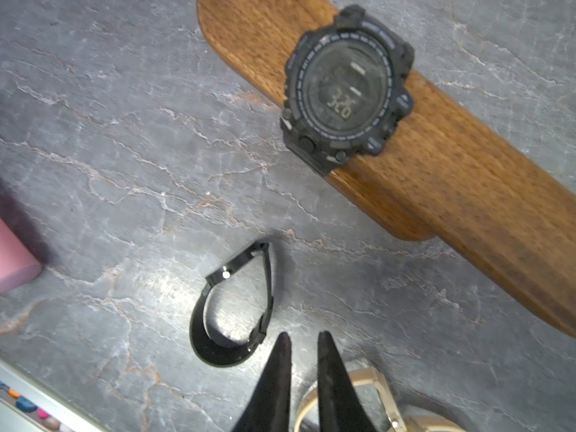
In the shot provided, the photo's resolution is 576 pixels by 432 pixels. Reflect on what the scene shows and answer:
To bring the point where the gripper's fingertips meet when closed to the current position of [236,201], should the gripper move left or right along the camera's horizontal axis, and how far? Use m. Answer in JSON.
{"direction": "left", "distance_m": 0.046}

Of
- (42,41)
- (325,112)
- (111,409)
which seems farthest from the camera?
(42,41)

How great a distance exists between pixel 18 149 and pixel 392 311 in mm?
311

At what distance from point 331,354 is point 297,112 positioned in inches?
3.40

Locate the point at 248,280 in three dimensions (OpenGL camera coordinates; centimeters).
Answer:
(-2.9, -4.5, -18.6)

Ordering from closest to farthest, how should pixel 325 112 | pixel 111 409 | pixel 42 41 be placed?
pixel 325 112, pixel 111 409, pixel 42 41

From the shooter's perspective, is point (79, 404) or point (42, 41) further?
point (42, 41)

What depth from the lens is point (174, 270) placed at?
0.616ft

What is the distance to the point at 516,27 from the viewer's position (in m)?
0.20

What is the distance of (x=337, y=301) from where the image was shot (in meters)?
0.18

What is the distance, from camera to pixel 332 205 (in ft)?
0.62

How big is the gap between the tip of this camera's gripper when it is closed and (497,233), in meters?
0.10

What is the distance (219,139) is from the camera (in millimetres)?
197

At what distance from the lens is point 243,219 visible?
0.19 metres

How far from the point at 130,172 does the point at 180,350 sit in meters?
0.13

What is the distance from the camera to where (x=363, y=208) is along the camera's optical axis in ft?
0.60

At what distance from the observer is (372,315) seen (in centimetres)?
18.2

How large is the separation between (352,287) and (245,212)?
9.9 cm

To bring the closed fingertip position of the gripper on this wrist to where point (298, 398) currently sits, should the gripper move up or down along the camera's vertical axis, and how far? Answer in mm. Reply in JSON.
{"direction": "down", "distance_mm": 74}

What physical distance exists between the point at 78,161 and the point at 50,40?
0.10 m

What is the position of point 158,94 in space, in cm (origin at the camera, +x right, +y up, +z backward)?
(-10.4, 9.3, -20.1)

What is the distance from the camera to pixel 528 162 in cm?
10.2

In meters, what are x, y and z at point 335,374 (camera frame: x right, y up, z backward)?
(0.015, -0.045, -0.075)

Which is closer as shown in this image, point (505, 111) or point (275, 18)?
point (275, 18)

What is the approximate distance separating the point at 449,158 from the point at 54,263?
0.872 ft

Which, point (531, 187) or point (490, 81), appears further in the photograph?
point (490, 81)

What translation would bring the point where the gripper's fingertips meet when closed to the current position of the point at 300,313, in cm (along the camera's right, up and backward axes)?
(0.4, -1.9, -8.7)
